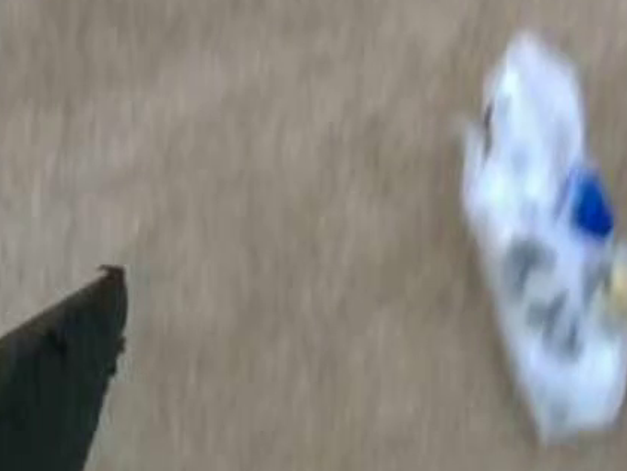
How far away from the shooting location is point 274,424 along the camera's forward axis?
0.388 metres

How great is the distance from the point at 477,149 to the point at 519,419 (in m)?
0.110

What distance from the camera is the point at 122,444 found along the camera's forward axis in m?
0.396

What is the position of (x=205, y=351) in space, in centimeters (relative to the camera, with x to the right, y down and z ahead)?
(-5.9, 4.9, 40.6)

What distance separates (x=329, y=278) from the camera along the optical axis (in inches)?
16.16

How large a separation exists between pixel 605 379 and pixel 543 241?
2.30 inches

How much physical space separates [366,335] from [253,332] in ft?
0.208

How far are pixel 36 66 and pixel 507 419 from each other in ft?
1.108

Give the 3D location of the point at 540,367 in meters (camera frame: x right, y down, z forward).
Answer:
(0.112, 0.049, 0.348)

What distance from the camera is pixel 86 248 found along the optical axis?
1.433 ft

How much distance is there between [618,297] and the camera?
33.5 cm

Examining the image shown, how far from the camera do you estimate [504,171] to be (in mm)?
365

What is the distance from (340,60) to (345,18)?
0.023 meters

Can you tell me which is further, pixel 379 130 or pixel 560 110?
pixel 379 130

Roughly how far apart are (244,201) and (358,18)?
116 millimetres

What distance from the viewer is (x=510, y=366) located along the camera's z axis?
1.249 feet

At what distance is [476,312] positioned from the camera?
0.392 metres

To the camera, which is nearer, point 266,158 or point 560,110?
point 560,110

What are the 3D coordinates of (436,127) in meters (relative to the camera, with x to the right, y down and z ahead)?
(0.074, -0.048, 0.432)

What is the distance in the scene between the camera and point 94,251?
0.436 metres

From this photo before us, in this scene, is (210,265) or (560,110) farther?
(210,265)
